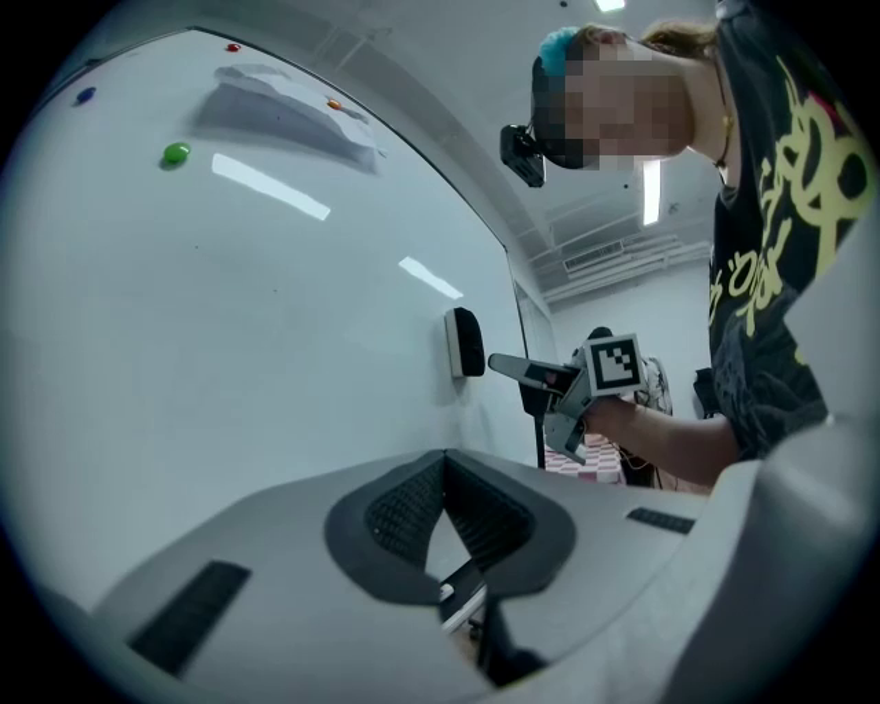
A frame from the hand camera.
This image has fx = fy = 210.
I'm about to grab the eraser. How wide is it? (in cm)
Answer:
5.2
From the camera, how far is the eraser? (in cm)
Answer:
30.2
If you measured the eraser with a tape, what would you get along its longest side? (in cm)
Answer:
10.9
